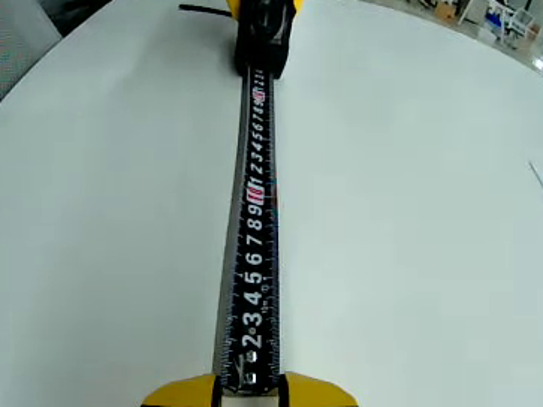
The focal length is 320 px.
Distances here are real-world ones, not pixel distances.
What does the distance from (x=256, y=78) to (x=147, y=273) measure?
0.17 meters

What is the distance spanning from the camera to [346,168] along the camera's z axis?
8.04 inches

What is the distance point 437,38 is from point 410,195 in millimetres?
400

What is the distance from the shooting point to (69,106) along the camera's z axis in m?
0.22

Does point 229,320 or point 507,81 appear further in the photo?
point 507,81

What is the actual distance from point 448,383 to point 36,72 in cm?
43.6

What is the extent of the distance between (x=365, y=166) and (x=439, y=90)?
0.603 ft

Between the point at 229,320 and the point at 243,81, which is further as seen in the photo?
the point at 243,81

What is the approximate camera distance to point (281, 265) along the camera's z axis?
158 mm

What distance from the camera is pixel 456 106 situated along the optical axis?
28.7cm

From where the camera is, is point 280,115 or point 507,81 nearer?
point 280,115

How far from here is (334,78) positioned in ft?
0.90

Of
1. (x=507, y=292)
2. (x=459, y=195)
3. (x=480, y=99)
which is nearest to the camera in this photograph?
(x=507, y=292)

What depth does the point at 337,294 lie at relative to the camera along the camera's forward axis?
5.99 inches

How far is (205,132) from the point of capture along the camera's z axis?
0.685 ft

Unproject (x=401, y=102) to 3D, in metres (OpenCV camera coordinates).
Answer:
(0.122, -0.095, 0.267)

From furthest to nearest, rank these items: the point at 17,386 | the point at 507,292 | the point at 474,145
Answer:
the point at 474,145 → the point at 507,292 → the point at 17,386

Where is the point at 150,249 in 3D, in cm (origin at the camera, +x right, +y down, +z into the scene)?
(-6.2, 2.3, 15.3)

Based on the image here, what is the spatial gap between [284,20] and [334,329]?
0.23m

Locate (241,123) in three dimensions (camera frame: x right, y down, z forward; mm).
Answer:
(-21, -56, 216)

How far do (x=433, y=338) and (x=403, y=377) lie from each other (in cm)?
2.8

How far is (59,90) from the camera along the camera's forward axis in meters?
0.23

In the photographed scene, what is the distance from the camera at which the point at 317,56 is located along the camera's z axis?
298 mm
